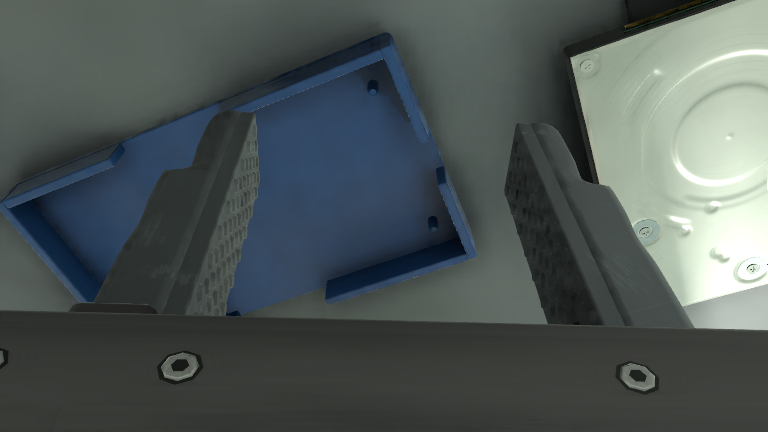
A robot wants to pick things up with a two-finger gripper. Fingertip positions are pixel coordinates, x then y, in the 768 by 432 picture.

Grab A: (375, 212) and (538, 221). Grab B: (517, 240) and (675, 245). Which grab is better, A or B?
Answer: A

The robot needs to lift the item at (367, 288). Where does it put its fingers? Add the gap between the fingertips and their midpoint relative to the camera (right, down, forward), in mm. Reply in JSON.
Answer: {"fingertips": [[346, 209], [486, 300]], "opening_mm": 62, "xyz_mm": [12, 14, 224]}

